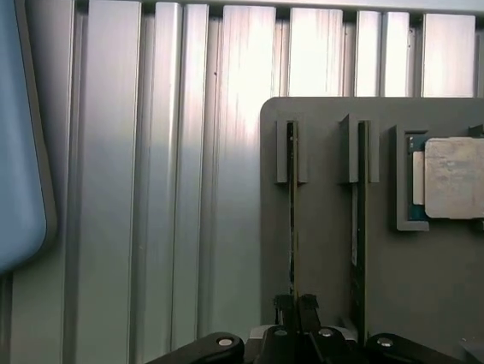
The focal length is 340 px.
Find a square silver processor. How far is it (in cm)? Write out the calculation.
Pixel: (463, 174)
Edges: (463, 137), (463, 218)
Apparent size = 218 - 137 = 81 px
Actual size ≈ 4.3 cm
Depth = focal length · actual size / apparent size = 340 · 4.3 / 81 = 18.0 cm
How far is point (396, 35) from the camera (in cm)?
20.0
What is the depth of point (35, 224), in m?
0.166
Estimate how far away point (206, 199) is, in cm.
19.9
